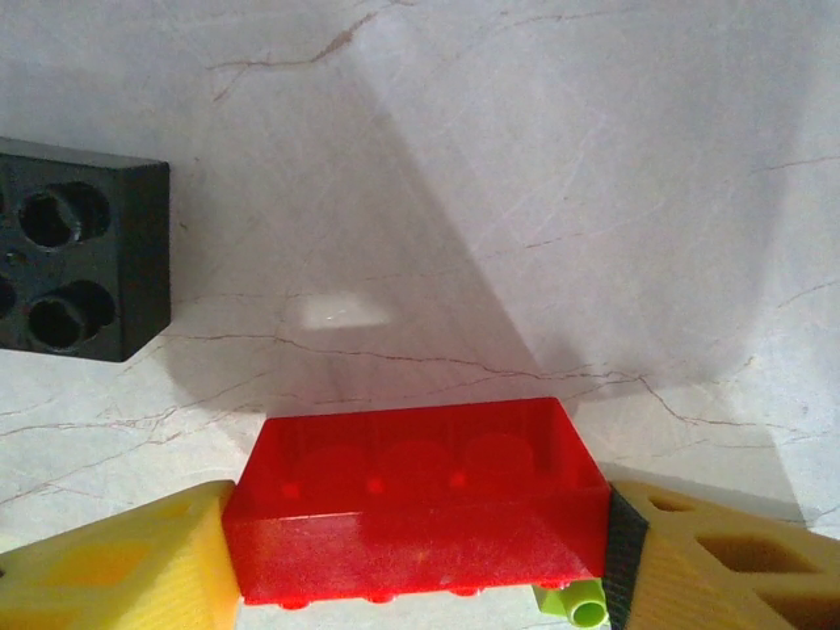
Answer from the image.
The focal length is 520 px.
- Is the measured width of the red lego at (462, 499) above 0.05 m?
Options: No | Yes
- No
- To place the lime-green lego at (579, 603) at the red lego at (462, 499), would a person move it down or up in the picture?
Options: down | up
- up
